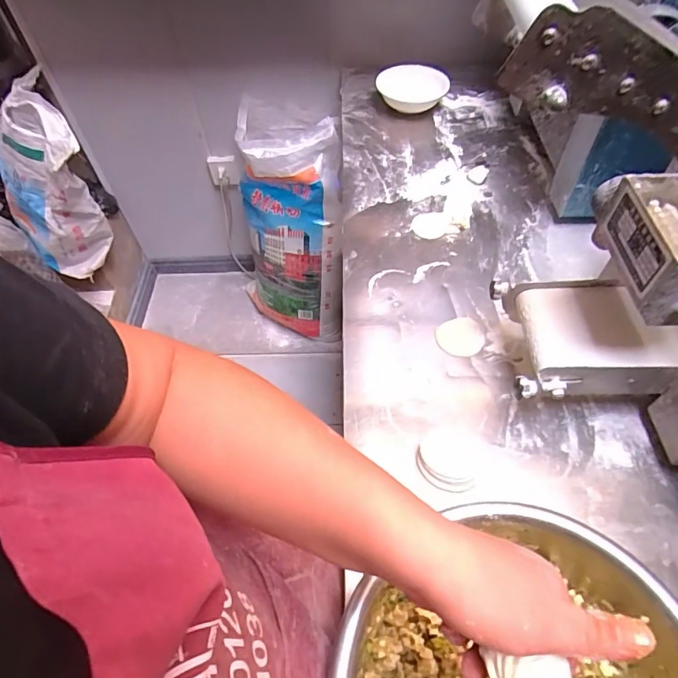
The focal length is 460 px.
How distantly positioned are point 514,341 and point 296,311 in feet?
3.168

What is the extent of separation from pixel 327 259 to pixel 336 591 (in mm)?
1048

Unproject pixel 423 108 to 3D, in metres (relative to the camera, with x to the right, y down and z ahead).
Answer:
(0.192, -0.524, 1.039)

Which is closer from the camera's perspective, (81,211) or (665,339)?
(665,339)

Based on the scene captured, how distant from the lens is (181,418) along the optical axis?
0.967 feet

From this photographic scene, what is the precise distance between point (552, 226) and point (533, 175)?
15.0 cm

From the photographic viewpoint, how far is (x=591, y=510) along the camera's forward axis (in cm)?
55.7

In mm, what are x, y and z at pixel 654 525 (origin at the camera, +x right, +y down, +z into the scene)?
(378, 223, 549)

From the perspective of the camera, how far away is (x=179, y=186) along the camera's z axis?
60.66 inches

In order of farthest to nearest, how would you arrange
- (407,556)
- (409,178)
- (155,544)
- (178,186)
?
1. (178,186)
2. (409,178)
3. (407,556)
4. (155,544)

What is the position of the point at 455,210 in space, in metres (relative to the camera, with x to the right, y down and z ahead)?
(0.219, -0.242, 0.859)

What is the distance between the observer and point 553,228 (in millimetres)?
849

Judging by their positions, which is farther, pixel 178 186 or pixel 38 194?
pixel 178 186

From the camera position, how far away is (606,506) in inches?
22.10

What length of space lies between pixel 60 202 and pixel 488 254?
1077 mm

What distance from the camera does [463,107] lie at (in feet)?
3.560

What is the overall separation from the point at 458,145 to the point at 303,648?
958mm

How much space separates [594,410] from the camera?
0.635 meters

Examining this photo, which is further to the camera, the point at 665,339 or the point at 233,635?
the point at 665,339

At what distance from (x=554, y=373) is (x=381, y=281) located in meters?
0.326

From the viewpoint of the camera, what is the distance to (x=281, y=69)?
1223mm

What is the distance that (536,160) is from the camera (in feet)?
3.154

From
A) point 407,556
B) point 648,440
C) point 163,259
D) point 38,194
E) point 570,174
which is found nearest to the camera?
point 407,556
